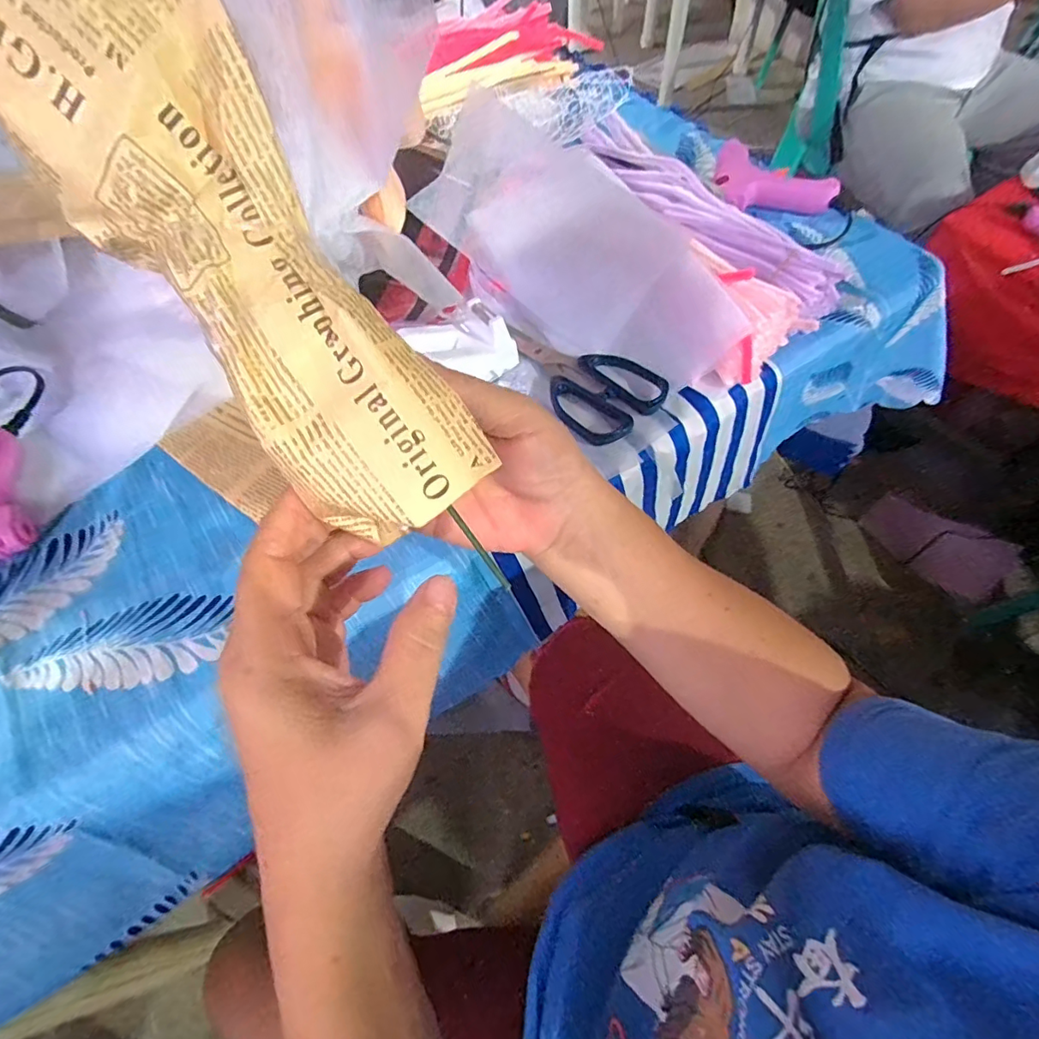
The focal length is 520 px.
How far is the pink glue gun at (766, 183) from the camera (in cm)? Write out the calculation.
Edge pixels: (716, 160), (831, 205)
True size ≈ 12.0 cm
Size in the image = √((831 - 716)² + (205 - 160)²) = 123 px
Distance from the camera = focal length · true size / size in the image = 520 · 12.0 / 123 = 50.7 cm
